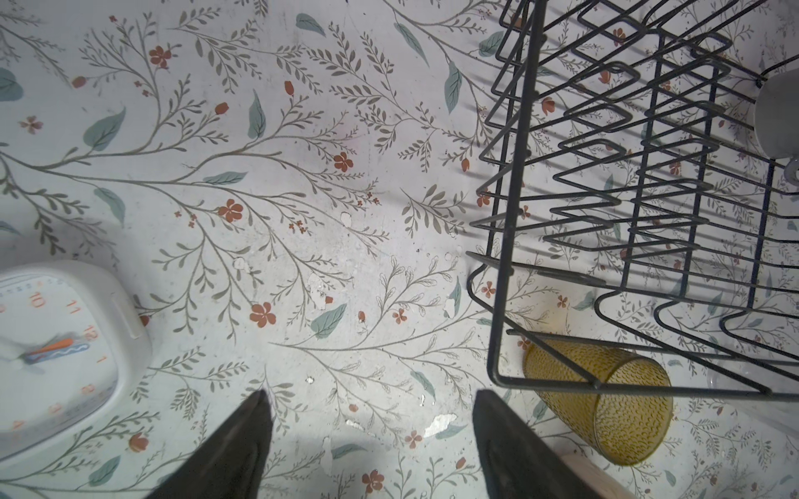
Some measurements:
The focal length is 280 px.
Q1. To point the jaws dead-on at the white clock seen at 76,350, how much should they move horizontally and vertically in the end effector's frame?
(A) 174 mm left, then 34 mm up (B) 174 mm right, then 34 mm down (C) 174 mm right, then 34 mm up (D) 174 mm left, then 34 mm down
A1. D

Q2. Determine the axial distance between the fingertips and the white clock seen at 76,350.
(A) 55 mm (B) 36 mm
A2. A

